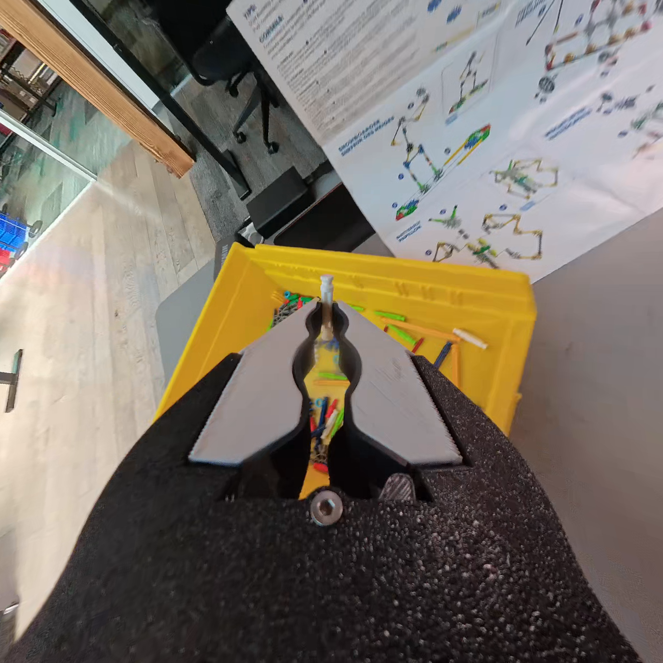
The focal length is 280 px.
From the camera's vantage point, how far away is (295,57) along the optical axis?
0.20 meters

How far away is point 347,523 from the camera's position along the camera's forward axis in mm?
50

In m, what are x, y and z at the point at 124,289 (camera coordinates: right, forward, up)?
(-1.514, 2.031, 0.309)

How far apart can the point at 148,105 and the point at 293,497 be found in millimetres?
3958

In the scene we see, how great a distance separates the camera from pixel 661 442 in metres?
0.20

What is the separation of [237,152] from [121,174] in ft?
5.63

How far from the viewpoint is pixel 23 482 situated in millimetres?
1811

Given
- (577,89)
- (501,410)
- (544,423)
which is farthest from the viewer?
(577,89)

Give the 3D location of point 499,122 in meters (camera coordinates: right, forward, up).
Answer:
(0.193, 0.320, 0.240)

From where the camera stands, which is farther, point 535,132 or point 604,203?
point 535,132

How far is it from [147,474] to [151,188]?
304.2 cm

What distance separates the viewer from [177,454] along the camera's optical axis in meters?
0.07

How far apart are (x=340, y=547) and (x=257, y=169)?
206.9 centimetres

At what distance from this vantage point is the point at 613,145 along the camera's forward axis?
27.3 cm

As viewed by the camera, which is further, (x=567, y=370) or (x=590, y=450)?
(x=567, y=370)

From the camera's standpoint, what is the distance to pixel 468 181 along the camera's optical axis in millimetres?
324

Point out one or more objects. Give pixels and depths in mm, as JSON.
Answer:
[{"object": "yellow bin", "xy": [402, 283], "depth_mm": 240}, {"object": "short white rod", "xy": [327, 287], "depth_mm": 134}]

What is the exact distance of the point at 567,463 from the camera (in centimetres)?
21.6
